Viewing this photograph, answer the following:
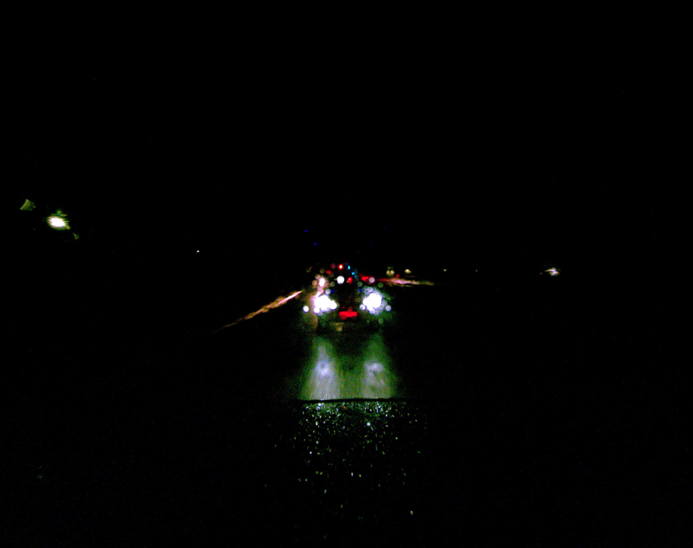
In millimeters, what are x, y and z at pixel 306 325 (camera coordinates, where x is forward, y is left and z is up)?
(8330, 1428, -1669)

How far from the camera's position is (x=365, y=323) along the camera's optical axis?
828 centimetres

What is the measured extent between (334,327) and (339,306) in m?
0.59

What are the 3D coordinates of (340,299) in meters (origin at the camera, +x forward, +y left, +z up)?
(7.08, 0.22, -0.66)

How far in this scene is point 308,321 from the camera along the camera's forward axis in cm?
905

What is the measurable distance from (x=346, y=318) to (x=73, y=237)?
60402 mm

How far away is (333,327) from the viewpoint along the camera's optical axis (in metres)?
6.99

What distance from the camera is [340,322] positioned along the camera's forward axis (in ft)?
22.2

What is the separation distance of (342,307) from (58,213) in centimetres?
6367

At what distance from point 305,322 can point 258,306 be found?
5232mm

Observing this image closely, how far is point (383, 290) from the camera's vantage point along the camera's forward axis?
24478 mm

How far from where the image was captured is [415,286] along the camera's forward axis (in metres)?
27.5

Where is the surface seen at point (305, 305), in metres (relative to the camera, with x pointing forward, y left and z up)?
(14.11, 2.45, -1.67)

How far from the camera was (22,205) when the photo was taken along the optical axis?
86.1 ft

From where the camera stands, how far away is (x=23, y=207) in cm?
2656

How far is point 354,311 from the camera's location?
6.98m
